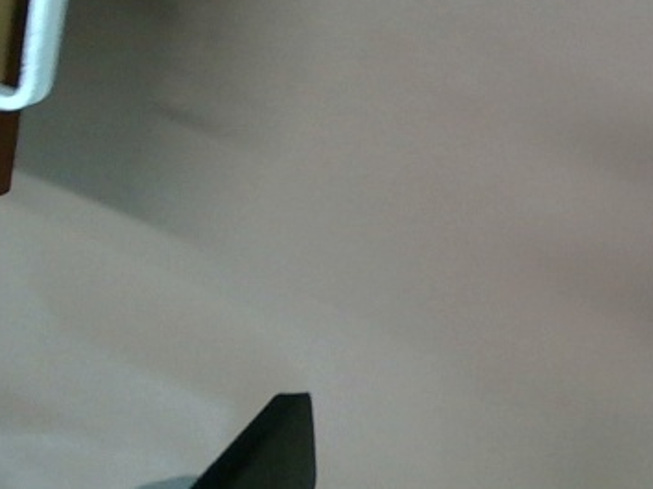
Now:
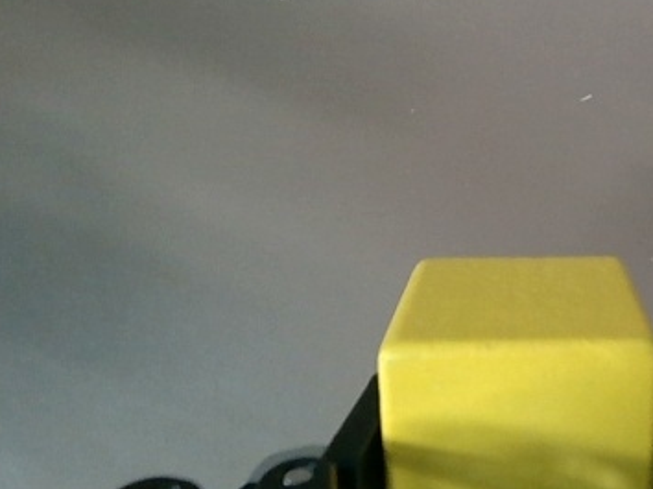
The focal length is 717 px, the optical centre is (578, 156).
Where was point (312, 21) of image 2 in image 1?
out of view
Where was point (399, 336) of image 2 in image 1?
moved
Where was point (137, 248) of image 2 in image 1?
[486, 212]
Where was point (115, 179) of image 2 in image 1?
[482, 149]
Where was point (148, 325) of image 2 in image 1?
[477, 286]
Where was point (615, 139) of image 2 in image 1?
out of view
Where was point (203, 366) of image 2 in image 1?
[521, 325]
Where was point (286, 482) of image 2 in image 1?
on the gripper
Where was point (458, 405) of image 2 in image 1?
out of view
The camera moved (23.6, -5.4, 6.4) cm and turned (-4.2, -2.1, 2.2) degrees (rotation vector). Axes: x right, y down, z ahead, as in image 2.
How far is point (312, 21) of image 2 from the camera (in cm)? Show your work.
Same point in image 1: out of view, so can't triangulate
Depth by eye ≈ 38.2 cm
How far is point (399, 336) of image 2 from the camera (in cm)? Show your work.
Same point in image 1: it moved, so can't triangulate
Depth by eye ≈ 13.1 cm
